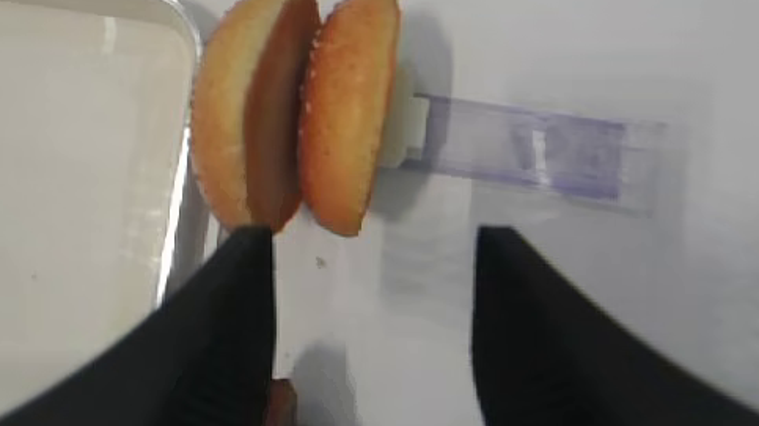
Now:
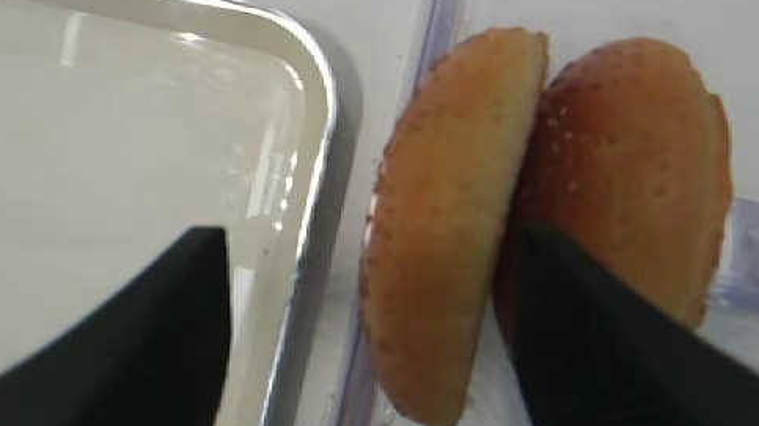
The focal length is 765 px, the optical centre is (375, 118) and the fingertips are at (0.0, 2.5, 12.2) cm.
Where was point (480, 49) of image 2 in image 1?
out of view
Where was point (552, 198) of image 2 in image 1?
[306, 84]
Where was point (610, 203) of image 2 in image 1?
[328, 78]
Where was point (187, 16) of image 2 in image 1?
[104, 1]
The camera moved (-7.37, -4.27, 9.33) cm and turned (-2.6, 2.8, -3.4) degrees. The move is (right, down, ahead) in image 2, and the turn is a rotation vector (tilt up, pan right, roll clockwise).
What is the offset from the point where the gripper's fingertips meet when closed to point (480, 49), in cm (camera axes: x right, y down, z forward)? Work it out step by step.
Same point in image 1: out of view, so can't triangulate
Depth by eye ≈ 16.7 cm
Right of the camera = (x − centre x) × depth / focal length = (480 − 375) × 16.7 / 765 = 2.3 cm
Down from the camera = (y − centre y) × depth / focal length = (49 − 118) × 16.7 / 765 = -1.5 cm
From the fingertips = (right, down, depth) − fingertips = (2.3, -1.5, 16.7) − (0.0, 2.5, 12.2) = (2.3, -4.0, 4.5) cm
Between the fingers? no
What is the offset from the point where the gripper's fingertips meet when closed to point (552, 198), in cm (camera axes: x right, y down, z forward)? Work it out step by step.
Same point in image 1: (306, 84)
Lens distortion: small
Without the rotation = (306, 84) rotated by (2.6, -2.8, 3.4) degrees = (271, 44)
Parallax in x = 271 − 552 = -281 px
Pixels from centre = 271 − 375 = -104 px
Depth = (focal length × move right − pixels from centre × move ahead) / parallax = (765 × (-7.37) − (-104) × 9.33) / (-281) = (-5638.05 − (-970.32)) / (-281) = -4667.73 / (-281) = 16.6 cm
Right of the camera = (x − centre x) × depth / focal length = (552 − 375) × 16.6 / 765 = 3.8 cm
Down from the camera = (y − centre y) × depth / focal length = (198 − 118) × 16.6 / 765 = 1.7 cm
From the fingertips = (right, down, depth) − fingertips = (3.8, 1.7, 16.6) − (0.0, 2.5, 12.2) = (3.8, -0.8, 4.4) cm
Between the fingers? no
